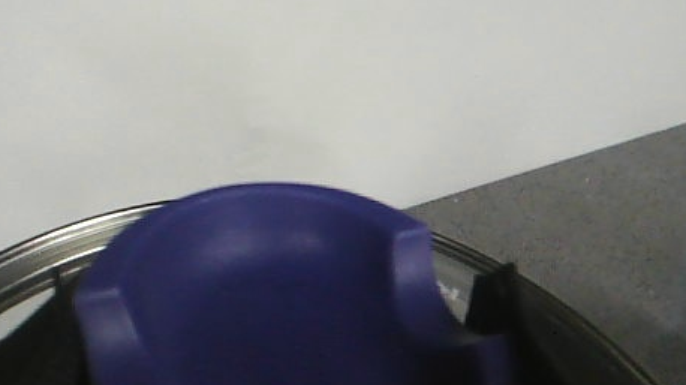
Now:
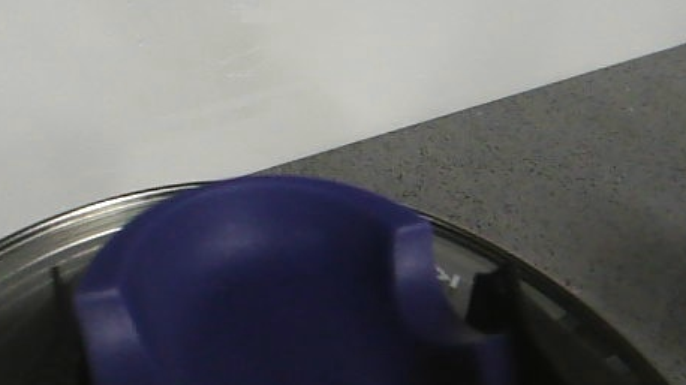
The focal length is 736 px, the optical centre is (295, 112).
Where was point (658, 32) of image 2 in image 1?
[613, 128]
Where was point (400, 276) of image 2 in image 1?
moved
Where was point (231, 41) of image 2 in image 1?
[239, 141]
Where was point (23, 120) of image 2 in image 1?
[63, 210]
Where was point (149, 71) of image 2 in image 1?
[169, 167]
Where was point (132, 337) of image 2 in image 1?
on the gripper
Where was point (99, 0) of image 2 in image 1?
[132, 110]
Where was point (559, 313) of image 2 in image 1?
on the gripper
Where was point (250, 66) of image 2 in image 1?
[255, 162]
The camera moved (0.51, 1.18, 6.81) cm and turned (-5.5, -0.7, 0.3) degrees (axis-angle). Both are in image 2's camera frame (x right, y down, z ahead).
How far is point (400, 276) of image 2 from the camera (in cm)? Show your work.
In image 1: it moved, so can't triangulate
Depth ≈ 11.0 cm
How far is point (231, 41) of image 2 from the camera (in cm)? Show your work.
In image 1: (239, 141)
Lens distortion: small
With the camera's turn undone = (239, 141) rotated by (5.5, 0.7, -0.3) degrees = (248, 71)
Parallax in y = 71 − 41 = 30 px
Pixels from centre = 71 − 112 = -41 px
Depth = (focal length × move down − pixels from centre × move ahead) ÷ parallax = (736 × 1.18 − (-41) × 6.81) ÷ 30 = (868.48 − (-279.21)) ÷ 30 = 1147.69 ÷ 30 = 38.3 cm
